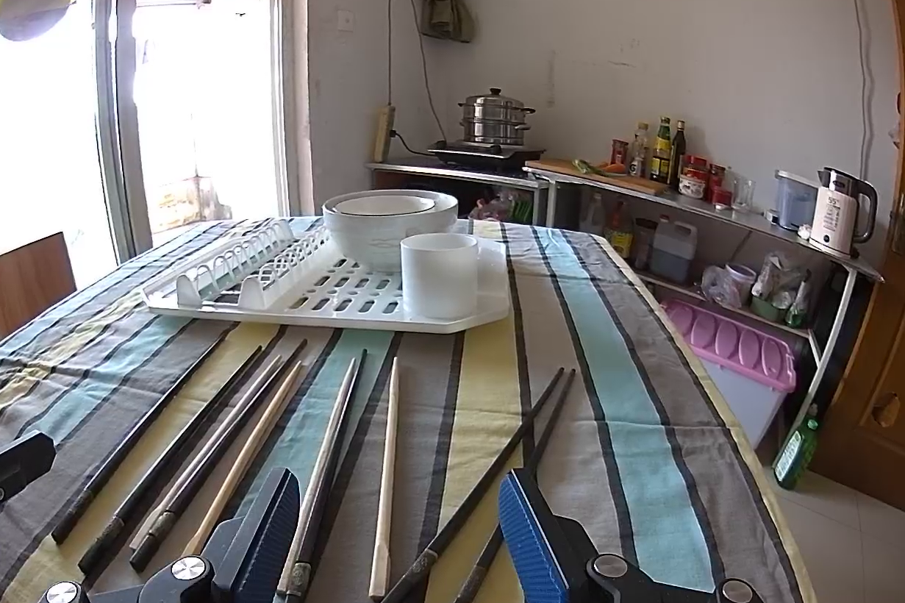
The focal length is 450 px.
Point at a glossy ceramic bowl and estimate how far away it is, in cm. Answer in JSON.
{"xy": [369, 225], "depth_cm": 44.2}
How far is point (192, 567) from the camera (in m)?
0.074
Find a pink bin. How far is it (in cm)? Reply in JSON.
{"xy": [749, 365], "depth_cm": 104.3}
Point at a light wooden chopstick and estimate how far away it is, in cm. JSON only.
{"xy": [381, 564], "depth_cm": 19.2}
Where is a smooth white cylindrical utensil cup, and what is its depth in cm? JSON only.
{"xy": [438, 265], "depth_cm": 36.1}
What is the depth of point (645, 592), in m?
0.065
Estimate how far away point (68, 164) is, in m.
0.973
